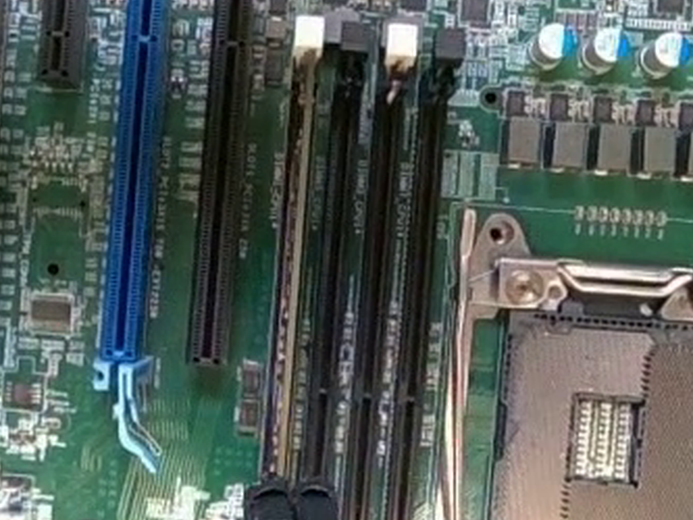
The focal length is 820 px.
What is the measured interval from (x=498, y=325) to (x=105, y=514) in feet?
0.346

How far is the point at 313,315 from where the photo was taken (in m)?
0.196

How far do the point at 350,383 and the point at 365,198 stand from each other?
0.044 metres

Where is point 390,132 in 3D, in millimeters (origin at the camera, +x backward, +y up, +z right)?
(-197, 30, 10)

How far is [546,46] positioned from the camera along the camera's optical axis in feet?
0.648

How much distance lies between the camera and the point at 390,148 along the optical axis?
19.7cm

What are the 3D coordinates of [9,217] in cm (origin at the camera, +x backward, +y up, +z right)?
(-19.2, 1.1, -8.2)

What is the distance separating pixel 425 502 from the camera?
198 millimetres

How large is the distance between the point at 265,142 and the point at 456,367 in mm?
70

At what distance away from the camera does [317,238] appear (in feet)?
0.646

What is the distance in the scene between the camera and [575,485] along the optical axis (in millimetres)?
201

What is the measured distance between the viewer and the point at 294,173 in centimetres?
19.6

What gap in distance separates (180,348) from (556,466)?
94mm

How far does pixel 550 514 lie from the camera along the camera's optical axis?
200 millimetres

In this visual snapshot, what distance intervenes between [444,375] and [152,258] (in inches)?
2.96

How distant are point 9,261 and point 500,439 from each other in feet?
0.413

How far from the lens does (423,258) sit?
0.197 metres

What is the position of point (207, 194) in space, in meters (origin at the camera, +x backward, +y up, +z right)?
(-0.188, 0.015, -0.032)
